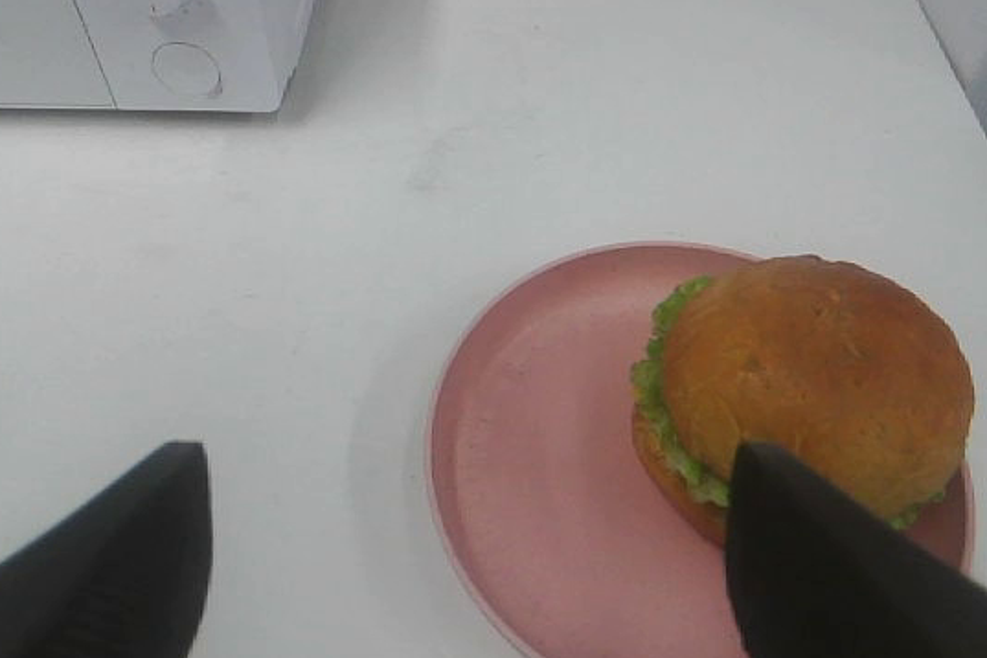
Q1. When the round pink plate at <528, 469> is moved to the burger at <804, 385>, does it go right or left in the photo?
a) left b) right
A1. b)

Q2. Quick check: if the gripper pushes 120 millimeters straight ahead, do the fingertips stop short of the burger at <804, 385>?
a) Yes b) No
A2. a)

